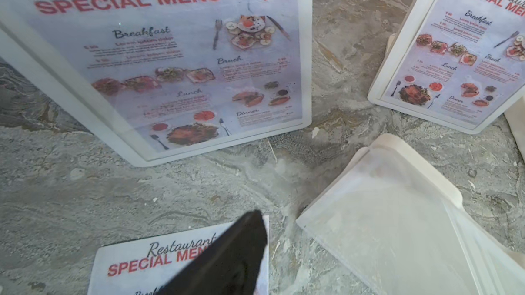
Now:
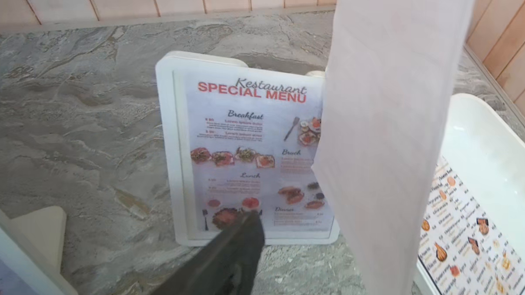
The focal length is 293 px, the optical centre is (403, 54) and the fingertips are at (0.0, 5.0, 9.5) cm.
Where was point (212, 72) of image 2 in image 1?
out of view
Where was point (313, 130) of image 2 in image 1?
[523, 45]
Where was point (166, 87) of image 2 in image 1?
out of view
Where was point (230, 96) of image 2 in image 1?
out of view
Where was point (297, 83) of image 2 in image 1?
out of view
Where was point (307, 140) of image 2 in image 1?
[512, 52]
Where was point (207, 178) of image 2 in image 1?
[417, 59]
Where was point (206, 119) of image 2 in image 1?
[446, 13]
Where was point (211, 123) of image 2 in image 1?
[448, 17]
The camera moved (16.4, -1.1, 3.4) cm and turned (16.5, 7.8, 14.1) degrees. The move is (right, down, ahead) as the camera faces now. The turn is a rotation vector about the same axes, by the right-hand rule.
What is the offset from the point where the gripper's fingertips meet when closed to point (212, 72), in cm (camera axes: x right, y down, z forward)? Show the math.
Same point in image 1: out of view, so can't triangulate
Depth by eye ≈ 22.2 cm
Right of the camera = (x − centre x) × depth / focal length = (212 − 403) × 22.2 / 293 = -14.5 cm
Down from the camera = (y − centre y) × depth / focal length = (72 − 54) × 22.2 / 293 = 1.4 cm
From the fingertips = (right, down, depth) − fingertips = (-14.5, 1.4, 22.2) − (0.0, 5.0, 9.5) = (-14.5, -3.6, 12.7) cm
Would closing now pinch that exact spot? no
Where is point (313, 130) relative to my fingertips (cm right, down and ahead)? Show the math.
Same point in image 1: (523, 45)
Lens distortion: small
With the camera's turn undone = (523, 45) rotated by (-16.5, -7.8, -14.1) degrees = (485, 105)
Disparity in x = 485 − 313 = 172 px
Pixels from centre = 485 − 403 = 82 px
Depth = (focal length × move right − pixels from centre × move ahead) / disparity = (293 × 16.4 − 82 × 3.4) / 172 = (4805.2 − 278.8) / 172 = 4526.4 / 172 = 26.3 cm
Right of the camera ≈ -8.1 cm
Down from the camera ≈ 6.4 cm
From the fingertips = (right, down, depth) − fingertips = (-8.1, 6.4, 26.3) − (0.0, 5.0, 9.5) = (-8.1, 1.4, 16.8) cm
Would closing now pinch that exact spot? no
